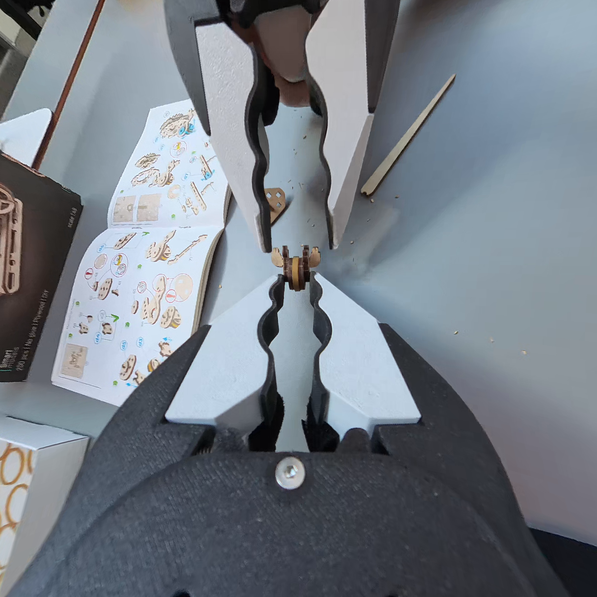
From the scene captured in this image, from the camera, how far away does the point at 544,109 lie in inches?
6.06

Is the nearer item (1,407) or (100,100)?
(1,407)

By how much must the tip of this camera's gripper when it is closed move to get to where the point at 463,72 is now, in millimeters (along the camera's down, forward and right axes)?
(-145, 24, 117)

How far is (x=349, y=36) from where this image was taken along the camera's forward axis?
0.339 ft

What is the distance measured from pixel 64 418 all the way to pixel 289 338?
20.8cm

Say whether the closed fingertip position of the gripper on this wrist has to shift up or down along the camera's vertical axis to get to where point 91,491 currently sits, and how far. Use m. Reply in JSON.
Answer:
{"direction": "down", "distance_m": 0.054}

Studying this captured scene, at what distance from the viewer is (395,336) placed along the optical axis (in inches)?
3.50

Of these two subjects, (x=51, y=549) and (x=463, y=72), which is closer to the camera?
(x=51, y=549)

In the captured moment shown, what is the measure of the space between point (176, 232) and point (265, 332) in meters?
0.17

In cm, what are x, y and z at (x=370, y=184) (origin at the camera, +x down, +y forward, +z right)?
(-7.9, 17.5, 5.0)

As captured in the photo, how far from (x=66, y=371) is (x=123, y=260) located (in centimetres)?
11.0

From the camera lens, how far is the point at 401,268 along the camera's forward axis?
158 millimetres

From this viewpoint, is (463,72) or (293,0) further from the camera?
(463,72)

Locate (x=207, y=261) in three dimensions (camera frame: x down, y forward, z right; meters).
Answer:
(-0.029, 0.195, -0.071)

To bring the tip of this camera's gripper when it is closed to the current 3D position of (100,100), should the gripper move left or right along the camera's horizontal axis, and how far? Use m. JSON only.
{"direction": "left", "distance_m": 0.264}

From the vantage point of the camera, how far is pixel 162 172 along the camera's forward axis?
24.6cm

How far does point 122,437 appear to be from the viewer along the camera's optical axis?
60 millimetres

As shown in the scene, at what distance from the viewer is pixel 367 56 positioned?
105 millimetres

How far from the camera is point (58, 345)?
236 millimetres

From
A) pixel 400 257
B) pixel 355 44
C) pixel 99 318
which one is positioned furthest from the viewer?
pixel 99 318

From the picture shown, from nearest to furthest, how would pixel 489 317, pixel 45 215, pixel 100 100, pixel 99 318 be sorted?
pixel 489 317 < pixel 99 318 < pixel 45 215 < pixel 100 100

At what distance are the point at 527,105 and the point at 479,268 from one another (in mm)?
112

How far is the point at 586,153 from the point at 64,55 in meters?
0.69

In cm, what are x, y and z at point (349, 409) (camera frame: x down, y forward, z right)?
(2.9, 6.6, 1.3)

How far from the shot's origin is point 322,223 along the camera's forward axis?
183 millimetres

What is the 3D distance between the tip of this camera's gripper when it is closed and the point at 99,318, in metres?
0.19

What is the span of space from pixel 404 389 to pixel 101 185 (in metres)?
0.36
